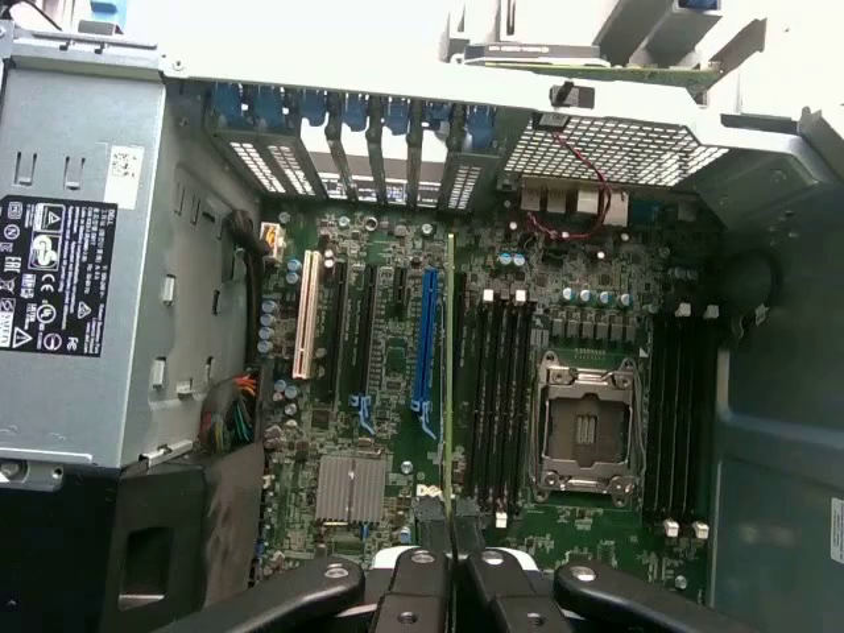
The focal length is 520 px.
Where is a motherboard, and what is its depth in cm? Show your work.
Location: (584, 339)
Edge pixels: (275, 379), (707, 400)
Size in pixels = √((707 - 275)² + (400 - 379)²) = 433 px
Actual size ≈ 30.1 cm
Distance = focal length · actual size / size in pixels = 520 · 30.1 / 433 = 36.1 cm
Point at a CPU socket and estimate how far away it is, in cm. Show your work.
Location: (584, 412)
Edge pixels: (584, 491), (589, 369)
Size in pixels = √((589 - 584)² + (491 - 369)²) = 122 px
Actual size ≈ 8.3 cm
Distance = focal length · actual size / size in pixels = 520 · 8.3 / 122 = 35.4 cm
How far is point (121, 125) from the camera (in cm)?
21.7
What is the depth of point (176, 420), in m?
0.26
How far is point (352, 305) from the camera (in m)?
0.36
